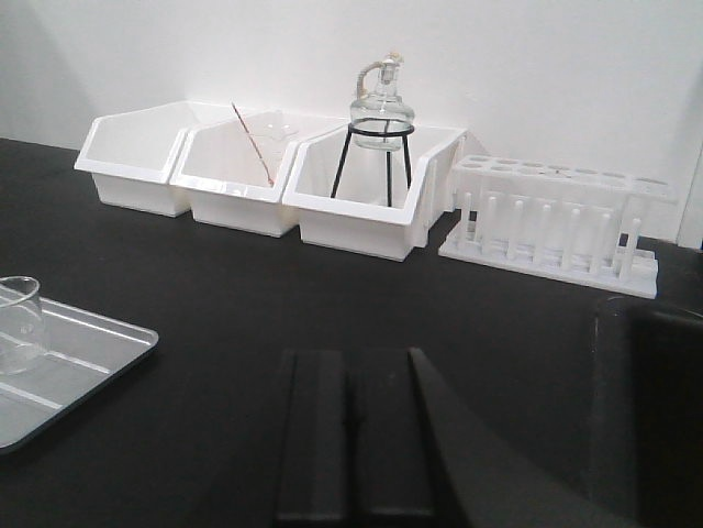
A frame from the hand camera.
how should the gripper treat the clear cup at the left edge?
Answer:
gently, with a light grip
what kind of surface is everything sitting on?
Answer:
a dark, black tabletop
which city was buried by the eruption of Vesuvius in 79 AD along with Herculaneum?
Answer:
Pompeii
How far does the tray at 65,367 lie from the point of view of this shot?
Answer:
42.6 cm
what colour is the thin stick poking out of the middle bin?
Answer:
The stick is red.
